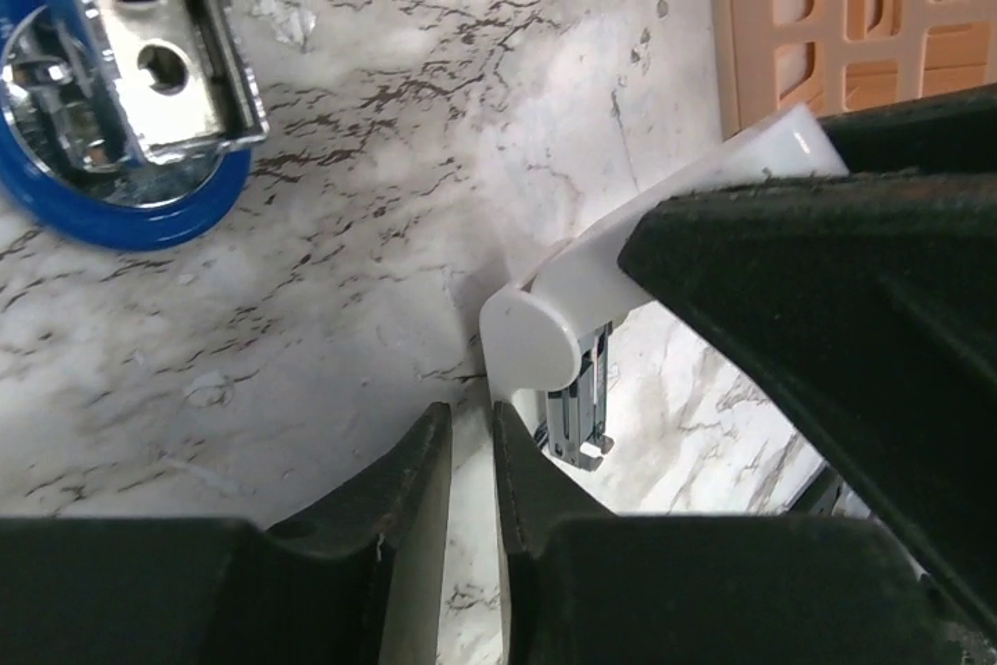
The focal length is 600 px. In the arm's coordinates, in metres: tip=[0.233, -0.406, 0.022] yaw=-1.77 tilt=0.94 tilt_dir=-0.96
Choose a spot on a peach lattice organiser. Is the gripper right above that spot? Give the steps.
Peach lattice organiser: at (830, 54)
Going straight down, the gripper lands at: (470, 415)
Gap right in the picture ≈ 0.117 m
Gap up in the picture ≈ 0.095 m
Picture right, in the arm's axes = (cos(yaw), sin(yaw)) = (cos(-1.77), sin(-1.77)) = (-0.198, -0.980)
Picture up, in the arm's axes = (-sin(yaw), cos(yaw)) = (0.980, -0.198)
Move = gap right × picture right + gap up × picture up = 0.117 × (-0.198, -0.980) + 0.095 × (0.980, -0.198) = (0.070, -0.133) m
Goal = tip + move = (0.233, -0.406) + (0.070, -0.133) = (0.303, -0.539) m
Length of the move = √(0.070² + (-0.133)²) = 0.150 m
Lined up (within 0.02 m)? 0.150 ≥ 0.02, so no
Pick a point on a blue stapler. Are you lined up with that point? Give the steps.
Blue stapler: at (129, 76)
Going straight down, the gripper lands at: (470, 415)
Gap right in the picture ≈ -0.072 m
Gap up in the picture ≈ 0.067 m
Picture right, in the arm's axes = (cos(yaw), sin(yaw)) = (cos(-1.77), sin(-1.77)) = (-0.198, -0.980)
Picture up, in the arm's axes = (-sin(yaw), cos(yaw)) = (0.980, -0.198)
Move = gap right × picture right + gap up × picture up = -0.072 × (-0.198, -0.980) + 0.067 × (0.980, -0.198) = (0.080, 0.057) m
Goal = tip + move = (0.233, -0.406) + (0.080, 0.057) = (0.313, -0.349) m
Length of the move = √(0.080² + 0.057²) = 0.098 m
Lined up (within 0.02 m)? 0.098 ≥ 0.02, so no
